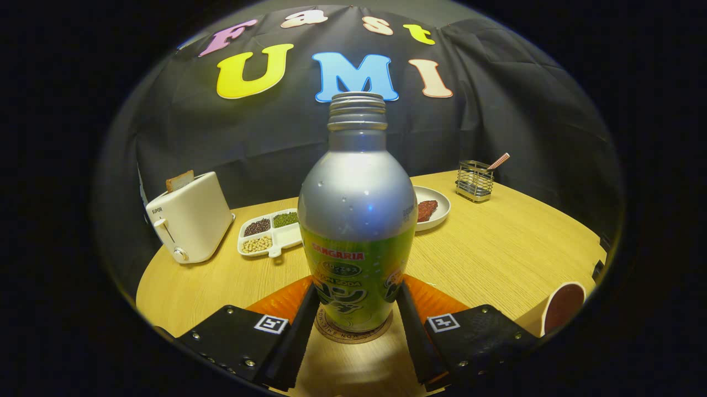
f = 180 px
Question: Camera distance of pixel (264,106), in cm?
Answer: Approx. 46.3 cm

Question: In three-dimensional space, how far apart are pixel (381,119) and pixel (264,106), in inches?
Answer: Approx. 24.1 in

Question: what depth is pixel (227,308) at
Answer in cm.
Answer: Approx. 6.4 cm

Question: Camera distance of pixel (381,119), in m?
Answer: Approx. 0.076 m

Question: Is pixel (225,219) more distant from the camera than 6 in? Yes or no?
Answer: Yes

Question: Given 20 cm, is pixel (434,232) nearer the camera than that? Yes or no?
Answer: No

